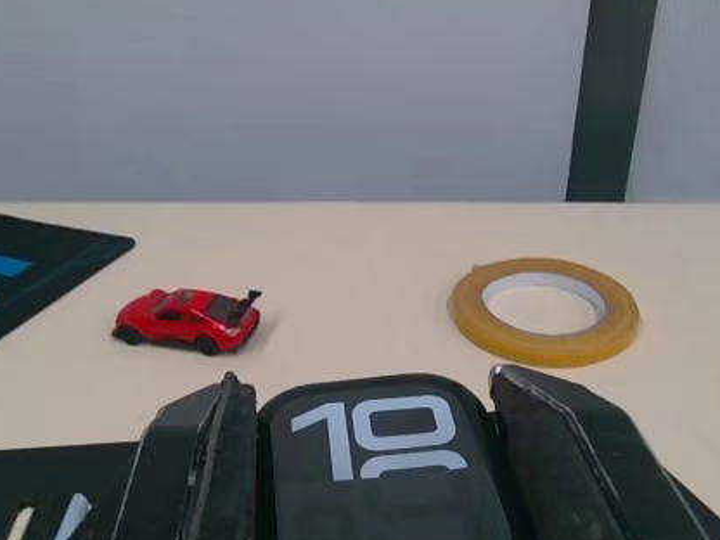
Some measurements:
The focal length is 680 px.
> Check whether the distance from the camera to the tape roll seen at [547, 310] is below 96 cm. Write 1 for yes and 0 for no.
1
> Ranking the spot at pixel [663, 497] and the spot at pixel [224, 338] by distance from the camera, which comes out farther? Answer in a sentence.
Of the spot at pixel [663, 497] and the spot at pixel [224, 338], the more distant from the viewpoint is the spot at pixel [224, 338].
> how far is the tape roll seen at [547, 310] from the spot at pixel [63, 456] in real life
Give it in centimeters. Answer in a sentence.
The segment joining the spot at pixel [63, 456] and the tape roll seen at [547, 310] has a length of 39.4 cm.
